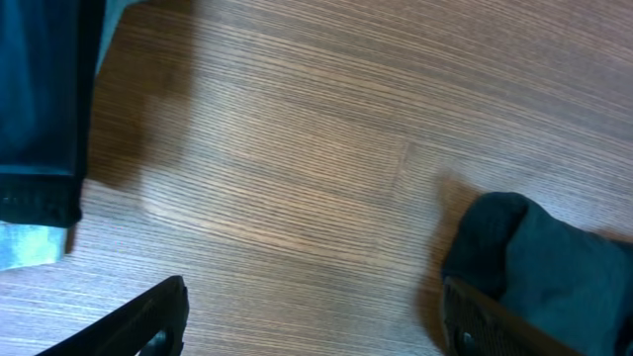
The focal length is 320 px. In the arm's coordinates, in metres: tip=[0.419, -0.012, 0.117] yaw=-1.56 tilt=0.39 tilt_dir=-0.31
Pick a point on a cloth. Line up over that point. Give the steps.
Cloth: pixel (544, 266)
Going straight down, the gripper lands at: (291, 211)
Gap right in the picture ≈ 0.186 m
Gap up in the picture ≈ -0.041 m
Picture right, in the arm's axes = (cos(yaw), sin(yaw)) = (cos(-1.56), sin(-1.56)) = (0.011, -1.000)
Picture up, in the arm's axes = (-sin(yaw), cos(yaw)) = (1.000, 0.011)
Move = gap right · picture right + gap up · picture up = 0.186 · (0.011, -1.000) + (-0.041) · (1.000, 0.011) = (-0.039, -0.186) m
New position = tip + move = (0.419, -0.012) + (-0.039, -0.186) = (0.380, -0.198) m
Length of the move = √((-0.039)² + (-0.186)²) = 0.190 m
Lined up before moving (within 0.02 m)? 0.190 ≥ 0.02, so no
